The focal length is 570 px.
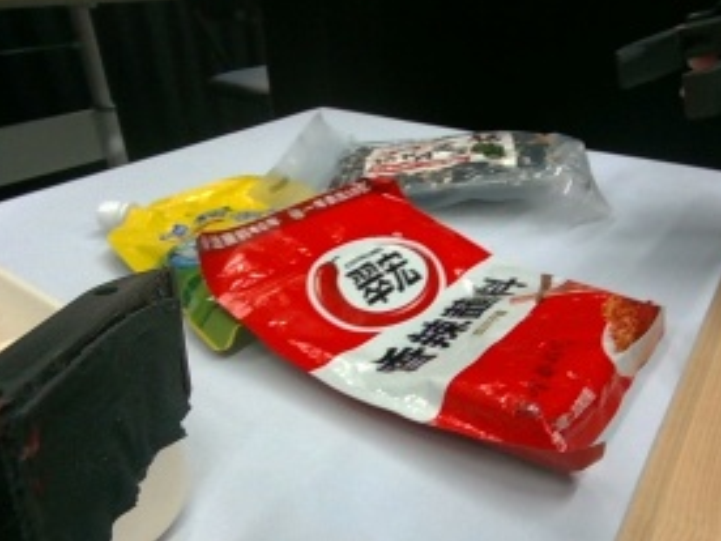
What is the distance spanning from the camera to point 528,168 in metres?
0.406

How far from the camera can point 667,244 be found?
365mm

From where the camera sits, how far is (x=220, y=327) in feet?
0.936

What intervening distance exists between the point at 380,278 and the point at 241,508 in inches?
5.62

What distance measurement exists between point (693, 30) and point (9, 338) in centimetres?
40.7

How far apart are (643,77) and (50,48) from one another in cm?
185.2

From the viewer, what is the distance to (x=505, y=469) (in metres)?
0.213

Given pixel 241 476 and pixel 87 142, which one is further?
pixel 87 142

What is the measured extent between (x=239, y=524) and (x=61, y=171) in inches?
71.66

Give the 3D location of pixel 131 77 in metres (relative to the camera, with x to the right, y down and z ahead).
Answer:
(-0.813, -0.693, 2.108)

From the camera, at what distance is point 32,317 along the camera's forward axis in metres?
0.247

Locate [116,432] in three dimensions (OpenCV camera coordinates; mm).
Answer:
(-31, 21, 74)

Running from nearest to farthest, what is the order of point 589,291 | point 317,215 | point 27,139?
point 589,291 < point 317,215 < point 27,139

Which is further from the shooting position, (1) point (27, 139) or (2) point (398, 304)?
(1) point (27, 139)

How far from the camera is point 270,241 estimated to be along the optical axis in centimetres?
31.4

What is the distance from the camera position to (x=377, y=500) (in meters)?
0.205

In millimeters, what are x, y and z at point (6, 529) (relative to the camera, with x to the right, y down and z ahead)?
(-35, 26, 59)

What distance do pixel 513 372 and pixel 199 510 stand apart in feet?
0.416

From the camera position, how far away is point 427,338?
272mm

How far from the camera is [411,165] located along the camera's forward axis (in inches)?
17.21

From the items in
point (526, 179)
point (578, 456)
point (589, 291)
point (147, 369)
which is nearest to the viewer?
point (147, 369)

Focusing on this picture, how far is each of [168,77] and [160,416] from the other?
232.5 cm

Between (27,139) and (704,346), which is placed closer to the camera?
(704,346)
